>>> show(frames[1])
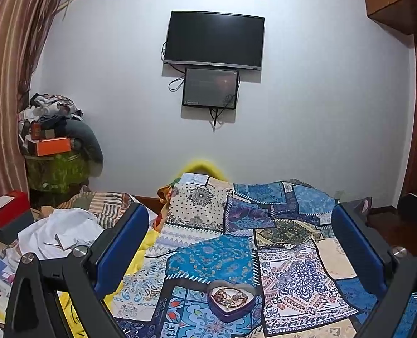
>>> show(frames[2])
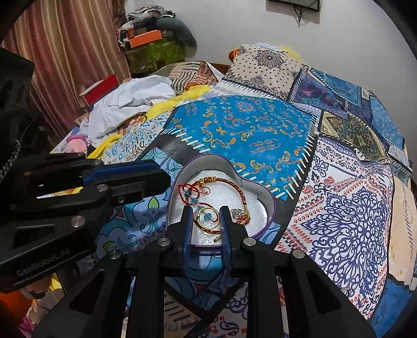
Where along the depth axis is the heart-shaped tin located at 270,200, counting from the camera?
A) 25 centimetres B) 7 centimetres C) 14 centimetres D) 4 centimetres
C) 14 centimetres
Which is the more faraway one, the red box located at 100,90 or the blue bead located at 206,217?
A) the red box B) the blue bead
A) the red box
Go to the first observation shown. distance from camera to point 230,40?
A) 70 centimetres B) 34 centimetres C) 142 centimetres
C) 142 centimetres
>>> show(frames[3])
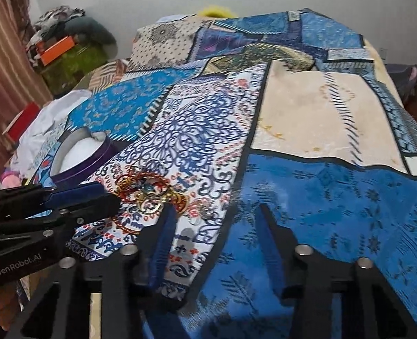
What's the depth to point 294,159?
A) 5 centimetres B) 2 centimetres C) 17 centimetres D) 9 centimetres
C) 17 centimetres
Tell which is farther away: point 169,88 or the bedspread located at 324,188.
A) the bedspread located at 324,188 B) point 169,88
B) point 169,88
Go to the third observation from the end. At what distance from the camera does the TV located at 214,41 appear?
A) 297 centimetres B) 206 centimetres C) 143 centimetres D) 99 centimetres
C) 143 centimetres
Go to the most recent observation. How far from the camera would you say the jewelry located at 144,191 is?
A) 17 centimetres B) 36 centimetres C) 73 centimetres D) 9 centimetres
A) 17 centimetres
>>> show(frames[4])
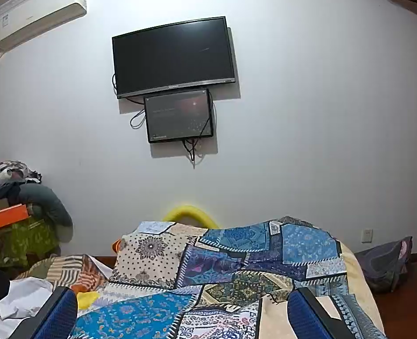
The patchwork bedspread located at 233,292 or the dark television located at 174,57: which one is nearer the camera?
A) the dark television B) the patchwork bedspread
B) the patchwork bedspread
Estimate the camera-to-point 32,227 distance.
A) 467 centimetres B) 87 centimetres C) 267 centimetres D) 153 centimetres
D) 153 centimetres
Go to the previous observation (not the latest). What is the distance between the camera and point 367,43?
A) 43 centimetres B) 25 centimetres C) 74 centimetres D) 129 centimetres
A) 43 centimetres
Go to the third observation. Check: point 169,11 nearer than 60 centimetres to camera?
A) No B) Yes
A) No
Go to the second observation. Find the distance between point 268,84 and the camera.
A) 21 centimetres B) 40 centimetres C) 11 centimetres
B) 40 centimetres
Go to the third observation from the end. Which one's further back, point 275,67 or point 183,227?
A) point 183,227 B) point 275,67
B) point 275,67
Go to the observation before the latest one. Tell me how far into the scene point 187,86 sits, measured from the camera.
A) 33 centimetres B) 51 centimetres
A) 33 centimetres
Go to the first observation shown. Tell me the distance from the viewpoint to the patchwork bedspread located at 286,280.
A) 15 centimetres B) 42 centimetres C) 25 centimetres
B) 42 centimetres
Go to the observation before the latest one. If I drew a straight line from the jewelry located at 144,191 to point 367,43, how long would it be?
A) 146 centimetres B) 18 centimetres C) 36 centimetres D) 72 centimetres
D) 72 centimetres
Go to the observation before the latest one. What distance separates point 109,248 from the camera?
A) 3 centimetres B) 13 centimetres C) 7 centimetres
B) 13 centimetres
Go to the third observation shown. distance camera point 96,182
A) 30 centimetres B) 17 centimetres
B) 17 centimetres
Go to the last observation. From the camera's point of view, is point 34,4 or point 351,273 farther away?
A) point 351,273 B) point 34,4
B) point 34,4
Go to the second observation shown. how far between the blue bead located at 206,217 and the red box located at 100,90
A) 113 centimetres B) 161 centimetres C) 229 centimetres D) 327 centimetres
A) 113 centimetres
